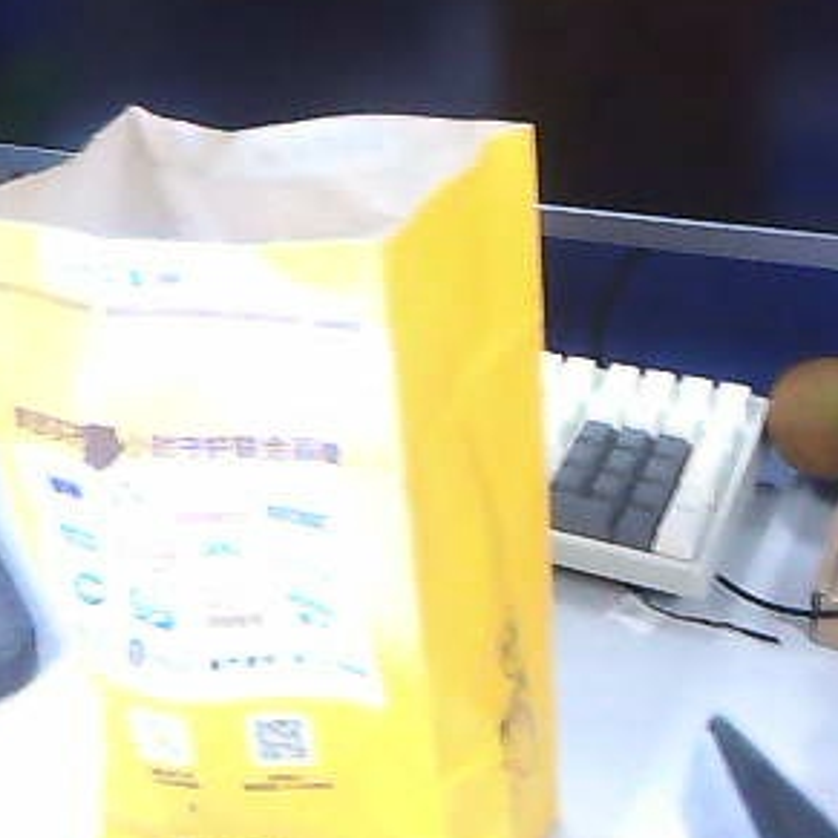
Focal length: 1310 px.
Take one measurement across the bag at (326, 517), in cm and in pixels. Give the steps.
Actual span: about 17.3 cm
Opposite edges: (28, 527), (546, 510)
Span in the image = sqrt((546 - 28)^2 + (527 - 510)^2) = 518 px
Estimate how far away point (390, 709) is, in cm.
39.9
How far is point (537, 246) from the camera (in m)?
0.417
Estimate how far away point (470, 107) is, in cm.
61.7
